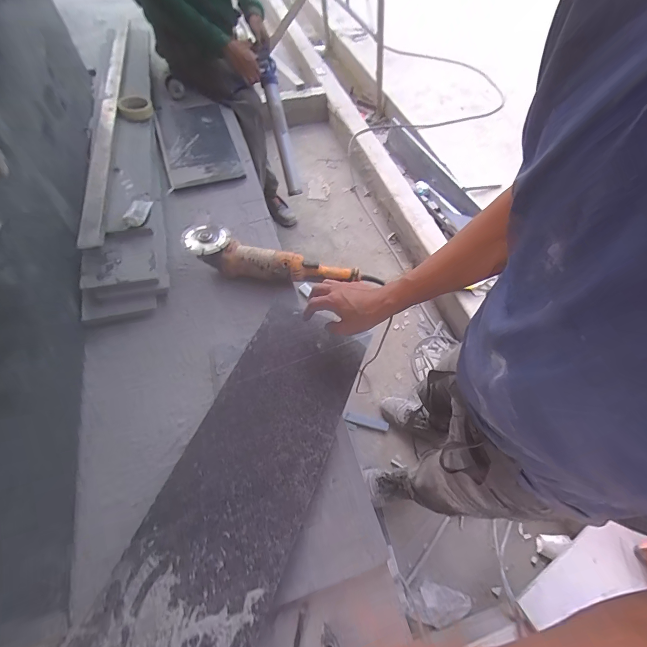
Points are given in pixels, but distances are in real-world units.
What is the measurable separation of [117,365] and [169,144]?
0.761 meters

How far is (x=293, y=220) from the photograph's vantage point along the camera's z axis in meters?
2.028

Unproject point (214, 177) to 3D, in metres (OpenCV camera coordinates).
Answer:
(-0.314, -0.422, 0.979)

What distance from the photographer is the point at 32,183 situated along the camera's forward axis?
635 mm

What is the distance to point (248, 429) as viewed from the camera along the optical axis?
571mm

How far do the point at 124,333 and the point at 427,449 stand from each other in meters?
1.150

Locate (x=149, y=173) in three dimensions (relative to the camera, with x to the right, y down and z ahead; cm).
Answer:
(-51.8, -44.8, 101.3)

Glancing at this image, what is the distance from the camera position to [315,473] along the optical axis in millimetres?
544

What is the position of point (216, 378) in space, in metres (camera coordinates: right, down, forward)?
(-0.205, 0.105, 0.649)

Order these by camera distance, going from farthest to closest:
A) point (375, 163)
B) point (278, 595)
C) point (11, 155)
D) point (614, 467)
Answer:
point (375, 163) > point (11, 155) > point (278, 595) > point (614, 467)

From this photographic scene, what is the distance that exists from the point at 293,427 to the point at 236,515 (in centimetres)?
15.3

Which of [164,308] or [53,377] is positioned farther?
[164,308]

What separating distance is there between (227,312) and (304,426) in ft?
1.041

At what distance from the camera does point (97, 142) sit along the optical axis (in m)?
0.909

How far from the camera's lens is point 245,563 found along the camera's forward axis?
0.479 m

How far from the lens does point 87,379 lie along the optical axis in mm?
652

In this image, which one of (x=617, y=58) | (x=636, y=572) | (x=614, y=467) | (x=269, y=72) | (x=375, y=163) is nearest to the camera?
(x=617, y=58)

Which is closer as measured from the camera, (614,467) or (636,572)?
(614,467)

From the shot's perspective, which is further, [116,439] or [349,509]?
[116,439]

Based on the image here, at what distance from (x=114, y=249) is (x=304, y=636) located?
77.7 cm

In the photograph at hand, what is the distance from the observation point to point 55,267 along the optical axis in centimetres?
65.0

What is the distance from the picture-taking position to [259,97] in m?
1.308

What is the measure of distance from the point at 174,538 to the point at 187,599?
7.8 centimetres
